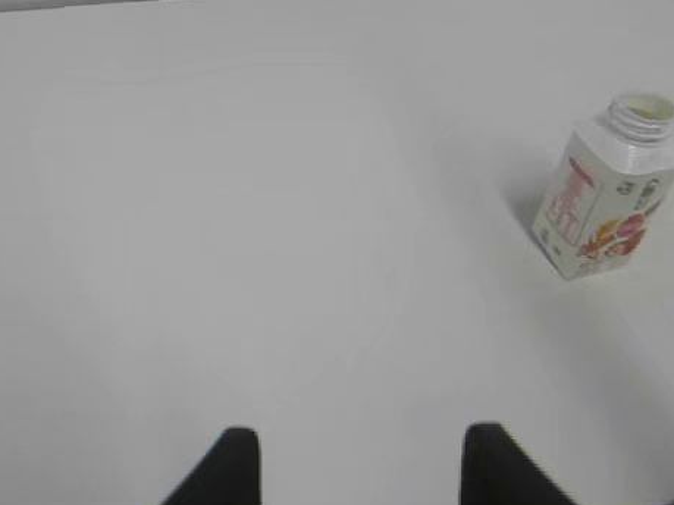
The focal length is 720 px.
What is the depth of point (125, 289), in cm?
45.5
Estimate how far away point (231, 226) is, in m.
0.502
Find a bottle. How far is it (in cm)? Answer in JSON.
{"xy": [621, 162], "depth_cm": 43.3}
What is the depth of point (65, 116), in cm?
56.4
